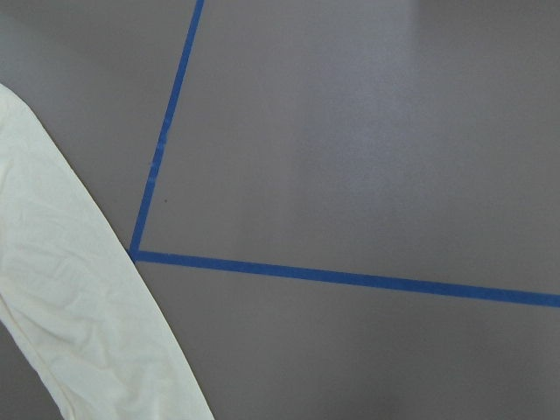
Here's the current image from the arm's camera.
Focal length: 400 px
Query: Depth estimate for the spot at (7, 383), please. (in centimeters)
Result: Approx. 36.6 cm.
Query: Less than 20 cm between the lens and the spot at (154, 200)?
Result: Nope.
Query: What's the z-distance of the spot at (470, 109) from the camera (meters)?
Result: Approx. 0.385 m.
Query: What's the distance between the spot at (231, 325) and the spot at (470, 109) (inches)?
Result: Approx. 11.8 in.
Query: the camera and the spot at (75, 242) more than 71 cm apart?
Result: Nope.
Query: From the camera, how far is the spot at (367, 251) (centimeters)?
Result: Approx. 35.6 cm.
